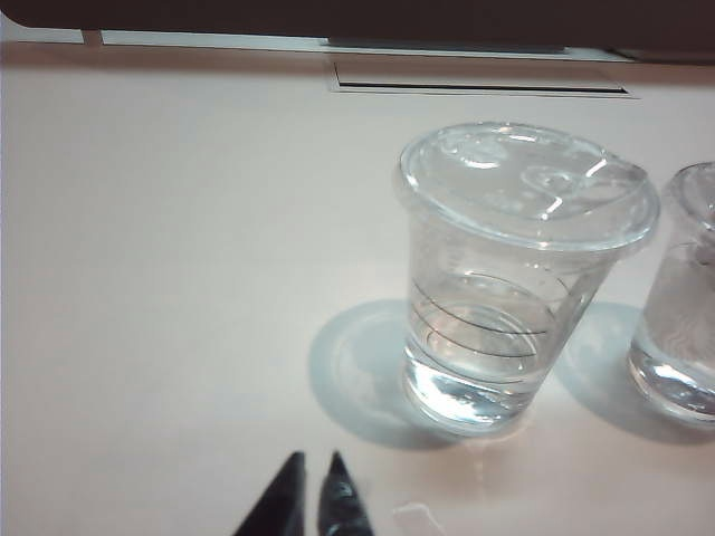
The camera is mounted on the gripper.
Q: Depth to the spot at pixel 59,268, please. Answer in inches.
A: Close to 12.6 inches.
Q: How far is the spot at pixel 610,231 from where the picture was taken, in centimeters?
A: 17.0 centimeters.
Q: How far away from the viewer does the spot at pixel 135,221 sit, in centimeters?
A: It's roughly 36.5 centimeters from the lens.
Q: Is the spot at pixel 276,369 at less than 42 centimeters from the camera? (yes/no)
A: Yes
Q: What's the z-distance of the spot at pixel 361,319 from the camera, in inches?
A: Its depth is about 11.8 inches.
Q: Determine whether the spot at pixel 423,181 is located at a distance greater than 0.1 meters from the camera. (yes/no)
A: Yes
